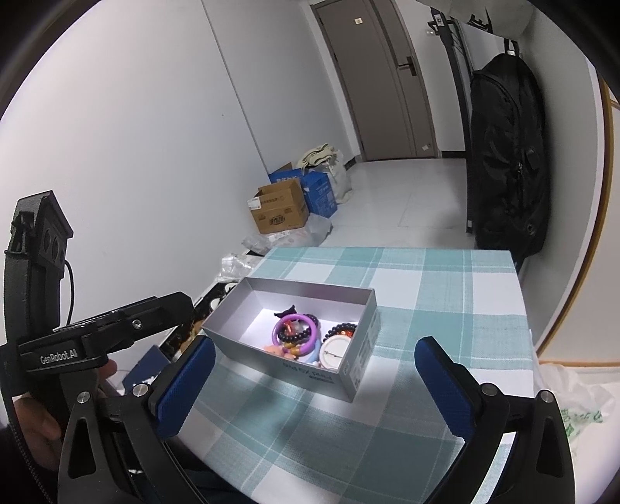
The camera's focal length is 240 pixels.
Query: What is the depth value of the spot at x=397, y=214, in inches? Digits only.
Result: 52.0
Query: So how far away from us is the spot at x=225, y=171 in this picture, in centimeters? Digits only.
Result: 112.8
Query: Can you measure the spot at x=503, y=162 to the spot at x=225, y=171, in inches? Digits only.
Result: 47.5
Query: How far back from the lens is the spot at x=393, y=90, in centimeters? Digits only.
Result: 175.3
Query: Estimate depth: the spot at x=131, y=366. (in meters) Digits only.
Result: 0.741
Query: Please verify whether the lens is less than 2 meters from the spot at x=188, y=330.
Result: yep
